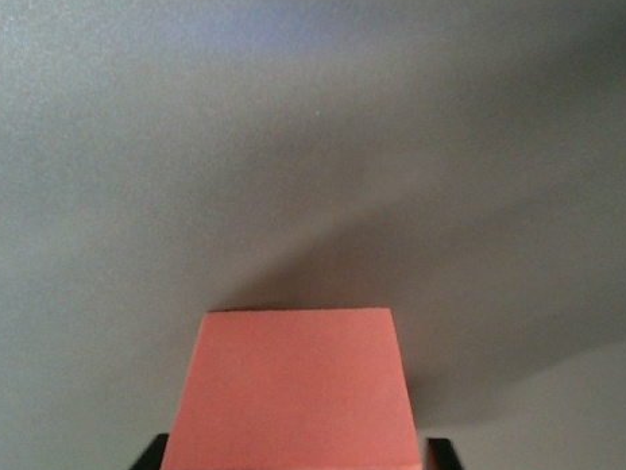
* **sensor-to-spot at pixel (x=464, y=172) distance:** 14.0 cm
* **sensor-to-orange block located at (x=290, y=418) distance:** 12.2 cm
* **sensor-to-spot at pixel (x=194, y=305) distance:** 16.3 cm
* **sensor-to-spot at pixel (x=169, y=76) distance:** 13.1 cm
* **sensor-to-spot at pixel (x=243, y=191) distance:** 14.5 cm
* **sensor-to-spot at pixel (x=95, y=374) distance:** 17.7 cm
